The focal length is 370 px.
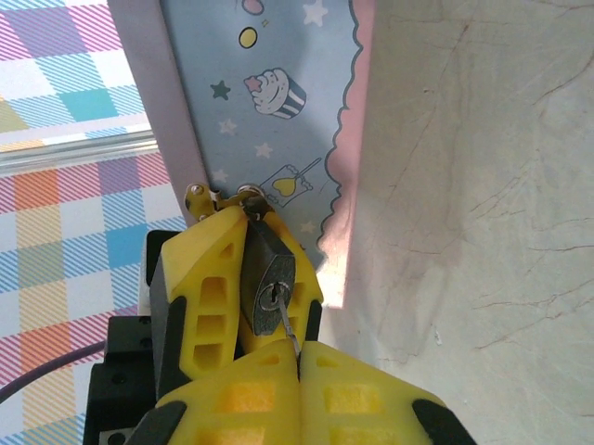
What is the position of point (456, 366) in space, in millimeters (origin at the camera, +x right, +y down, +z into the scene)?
(90, 79, 200)

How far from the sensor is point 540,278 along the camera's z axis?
13.4 cm

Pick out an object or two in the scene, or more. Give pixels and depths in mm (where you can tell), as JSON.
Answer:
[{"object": "small dark padlock", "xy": [267, 271], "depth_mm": 116}, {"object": "pale blue cartoon tin", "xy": [278, 111]}, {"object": "thin silvery key", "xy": [285, 317], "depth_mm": 123}]

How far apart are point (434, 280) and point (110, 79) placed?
2.361 feet

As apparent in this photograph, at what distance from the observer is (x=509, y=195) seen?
140mm

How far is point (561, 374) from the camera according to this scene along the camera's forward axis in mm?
134

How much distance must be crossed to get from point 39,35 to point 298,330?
0.685 metres

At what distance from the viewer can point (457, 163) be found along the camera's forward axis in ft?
0.540

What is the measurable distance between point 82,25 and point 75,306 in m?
0.518

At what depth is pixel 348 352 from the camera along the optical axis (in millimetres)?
390

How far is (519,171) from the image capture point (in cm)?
13.3

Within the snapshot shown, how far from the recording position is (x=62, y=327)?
714 mm

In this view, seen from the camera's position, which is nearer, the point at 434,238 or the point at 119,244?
the point at 434,238

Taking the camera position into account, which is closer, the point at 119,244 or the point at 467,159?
the point at 467,159

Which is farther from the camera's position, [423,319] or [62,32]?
[62,32]

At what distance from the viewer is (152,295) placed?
15.0 cm

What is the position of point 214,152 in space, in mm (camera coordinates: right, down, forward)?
(-29, -27, 135)

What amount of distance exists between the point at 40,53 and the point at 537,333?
76.8 cm
